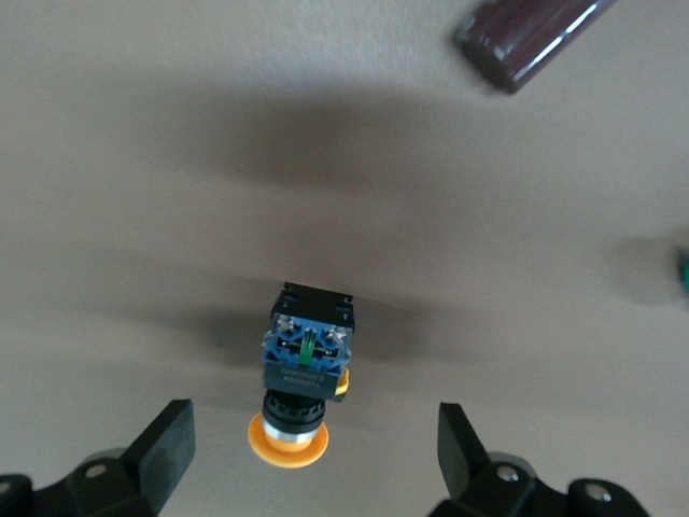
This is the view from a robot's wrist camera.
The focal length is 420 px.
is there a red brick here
No
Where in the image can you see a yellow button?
(307,372)
